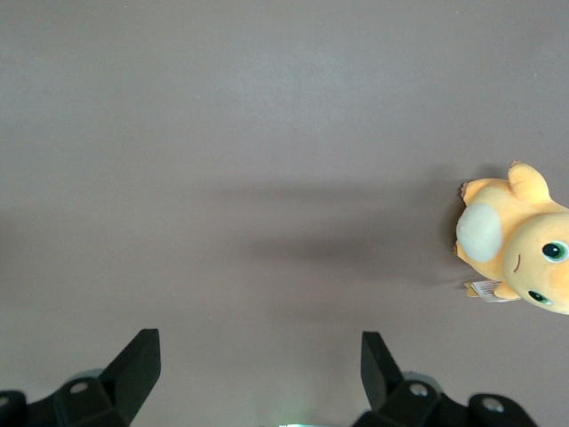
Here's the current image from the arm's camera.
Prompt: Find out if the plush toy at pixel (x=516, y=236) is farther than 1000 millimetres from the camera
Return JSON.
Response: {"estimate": false}

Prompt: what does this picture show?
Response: a yellow-orange plush toy with green eyes lies on a plain grey surface near the right edge, with two black gripper fingers at the bottom.

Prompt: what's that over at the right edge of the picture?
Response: a yellow-orange plush toy

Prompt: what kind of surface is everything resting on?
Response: a plain, smooth grey surface

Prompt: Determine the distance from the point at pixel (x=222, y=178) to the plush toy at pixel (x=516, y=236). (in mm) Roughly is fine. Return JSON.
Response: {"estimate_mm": 435}

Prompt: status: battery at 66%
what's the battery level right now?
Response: 66%

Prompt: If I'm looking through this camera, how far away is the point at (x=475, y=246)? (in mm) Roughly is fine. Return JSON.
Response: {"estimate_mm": 558}

